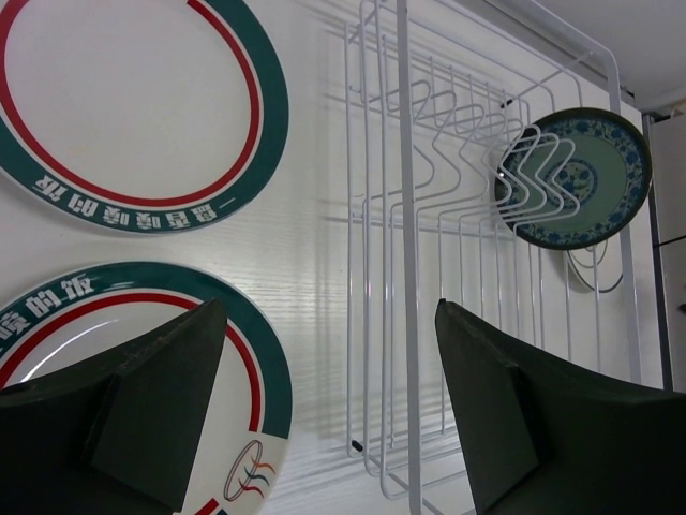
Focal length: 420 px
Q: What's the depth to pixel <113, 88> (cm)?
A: 26.7
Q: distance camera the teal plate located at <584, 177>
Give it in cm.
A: 42.7
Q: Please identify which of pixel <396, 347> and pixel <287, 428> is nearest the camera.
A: pixel <287, 428>
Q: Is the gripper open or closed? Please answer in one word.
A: Open
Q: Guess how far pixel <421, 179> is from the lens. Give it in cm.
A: 42.3
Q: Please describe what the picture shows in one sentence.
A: The picture shows two white plates with green and red rims lying on a white surface beside a white wire rack that holds a green patterned plate, with the dark fingers of a gripper in the foreground.
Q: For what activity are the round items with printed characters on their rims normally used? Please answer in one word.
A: Eating
